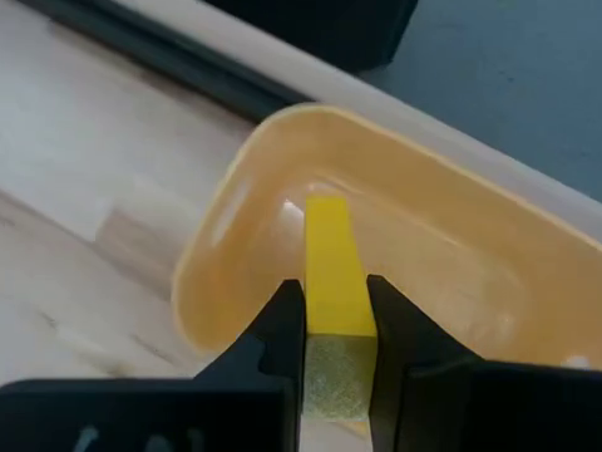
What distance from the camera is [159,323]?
204 millimetres

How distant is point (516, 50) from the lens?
1.091 m

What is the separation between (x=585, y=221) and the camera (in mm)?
201

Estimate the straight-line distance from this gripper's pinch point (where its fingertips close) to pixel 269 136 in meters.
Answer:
0.074

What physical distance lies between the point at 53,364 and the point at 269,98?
176 millimetres

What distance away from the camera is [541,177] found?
0.672 ft

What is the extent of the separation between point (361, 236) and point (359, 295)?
0.110m

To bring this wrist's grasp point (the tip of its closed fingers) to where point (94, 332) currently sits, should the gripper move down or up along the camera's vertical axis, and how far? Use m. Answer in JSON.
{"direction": "down", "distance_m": 0.036}

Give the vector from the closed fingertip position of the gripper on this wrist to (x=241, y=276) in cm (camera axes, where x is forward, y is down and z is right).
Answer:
(8.3, 0.5, -3.4)

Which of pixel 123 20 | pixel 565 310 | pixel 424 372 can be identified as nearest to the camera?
pixel 424 372

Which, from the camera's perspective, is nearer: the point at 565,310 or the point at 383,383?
the point at 383,383

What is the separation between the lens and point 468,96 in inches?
42.47

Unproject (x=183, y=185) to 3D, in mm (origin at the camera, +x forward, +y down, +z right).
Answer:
(211, -21, -62)

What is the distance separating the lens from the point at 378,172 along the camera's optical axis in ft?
0.583

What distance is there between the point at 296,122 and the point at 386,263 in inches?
3.22

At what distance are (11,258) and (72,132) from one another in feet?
0.245

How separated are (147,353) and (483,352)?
16.3cm

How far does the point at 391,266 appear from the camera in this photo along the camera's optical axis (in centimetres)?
19.6

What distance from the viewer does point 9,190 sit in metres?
0.212

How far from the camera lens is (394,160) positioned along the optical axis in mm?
165

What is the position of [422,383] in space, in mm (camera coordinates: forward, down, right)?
(59, 22, 17)

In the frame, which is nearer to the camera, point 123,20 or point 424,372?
point 424,372

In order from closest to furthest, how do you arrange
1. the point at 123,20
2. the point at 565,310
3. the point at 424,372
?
the point at 424,372 → the point at 565,310 → the point at 123,20

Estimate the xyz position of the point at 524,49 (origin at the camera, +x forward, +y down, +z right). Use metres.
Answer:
(1.091, -0.462, 0.585)

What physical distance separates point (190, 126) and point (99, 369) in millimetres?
135

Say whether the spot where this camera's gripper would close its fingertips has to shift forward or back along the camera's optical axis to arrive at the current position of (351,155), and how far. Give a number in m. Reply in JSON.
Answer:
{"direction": "forward", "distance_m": 0.064}
